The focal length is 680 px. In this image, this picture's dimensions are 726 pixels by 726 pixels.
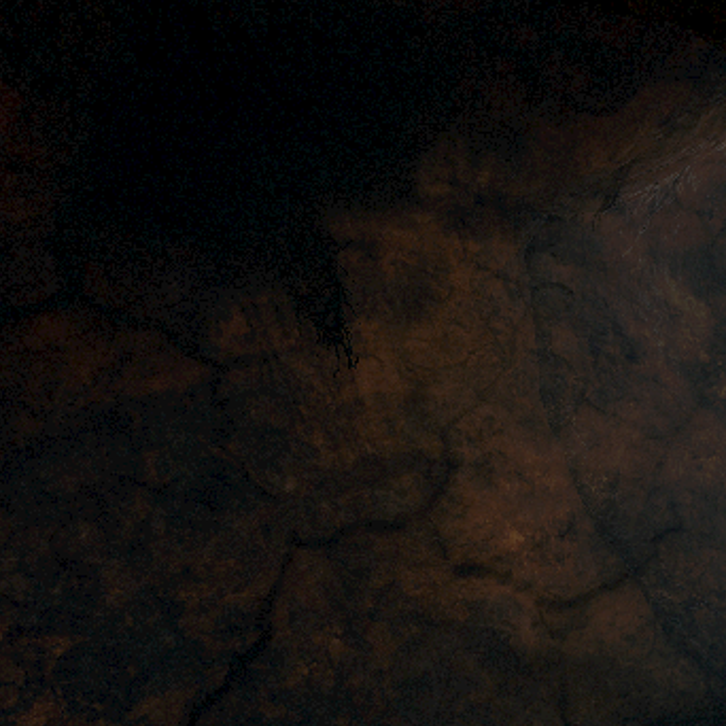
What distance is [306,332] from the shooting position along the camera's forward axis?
556cm

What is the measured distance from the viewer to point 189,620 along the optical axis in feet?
16.0

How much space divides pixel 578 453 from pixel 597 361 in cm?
101

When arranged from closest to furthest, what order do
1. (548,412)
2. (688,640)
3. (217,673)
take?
(217,673)
(688,640)
(548,412)

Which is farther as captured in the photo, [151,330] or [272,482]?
[272,482]

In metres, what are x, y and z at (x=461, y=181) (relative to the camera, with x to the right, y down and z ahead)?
(0.82, -1.48, 5.57)

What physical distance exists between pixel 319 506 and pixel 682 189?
17.3 feet

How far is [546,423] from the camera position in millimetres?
6693

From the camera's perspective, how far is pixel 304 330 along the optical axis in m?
5.55

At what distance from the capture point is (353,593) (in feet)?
17.3

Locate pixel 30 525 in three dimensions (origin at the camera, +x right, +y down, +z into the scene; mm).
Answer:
(-2027, 1022, 4568)

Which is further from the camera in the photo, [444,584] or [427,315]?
[427,315]

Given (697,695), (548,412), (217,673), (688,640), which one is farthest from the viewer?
(548,412)

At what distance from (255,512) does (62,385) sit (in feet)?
5.12

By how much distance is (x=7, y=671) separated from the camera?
14.8ft

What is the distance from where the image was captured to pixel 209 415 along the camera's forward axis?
5318 mm

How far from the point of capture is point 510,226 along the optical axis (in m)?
6.24

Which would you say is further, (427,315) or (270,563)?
(427,315)

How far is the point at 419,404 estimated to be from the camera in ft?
19.8

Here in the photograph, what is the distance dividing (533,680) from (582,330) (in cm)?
355

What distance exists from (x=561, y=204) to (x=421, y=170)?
1.48 metres

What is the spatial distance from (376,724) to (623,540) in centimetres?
316

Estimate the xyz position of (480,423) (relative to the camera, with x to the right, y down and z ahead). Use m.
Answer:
(1.09, 0.55, 6.10)
